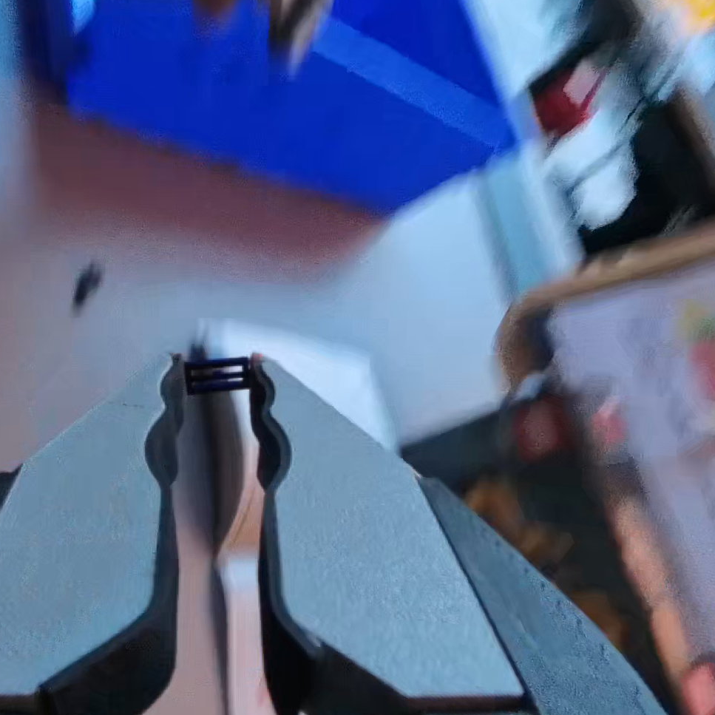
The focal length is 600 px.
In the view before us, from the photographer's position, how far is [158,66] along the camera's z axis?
11.24 inches

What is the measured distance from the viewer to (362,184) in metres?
0.435

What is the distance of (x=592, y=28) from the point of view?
245.5 centimetres

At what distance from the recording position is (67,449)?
0.298 feet

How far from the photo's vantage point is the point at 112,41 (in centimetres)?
26.4

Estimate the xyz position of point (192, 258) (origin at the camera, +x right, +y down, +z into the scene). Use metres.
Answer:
(-0.092, -0.053, 0.319)

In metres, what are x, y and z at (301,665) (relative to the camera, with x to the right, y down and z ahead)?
(-0.007, 0.037, 0.068)

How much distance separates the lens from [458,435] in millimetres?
308

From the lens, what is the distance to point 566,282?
0.398 metres

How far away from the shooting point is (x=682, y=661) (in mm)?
244

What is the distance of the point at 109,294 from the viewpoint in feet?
0.882

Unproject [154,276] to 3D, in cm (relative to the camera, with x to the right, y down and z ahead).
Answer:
(-10.5, -4.1, 29.4)

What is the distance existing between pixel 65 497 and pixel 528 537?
238 millimetres
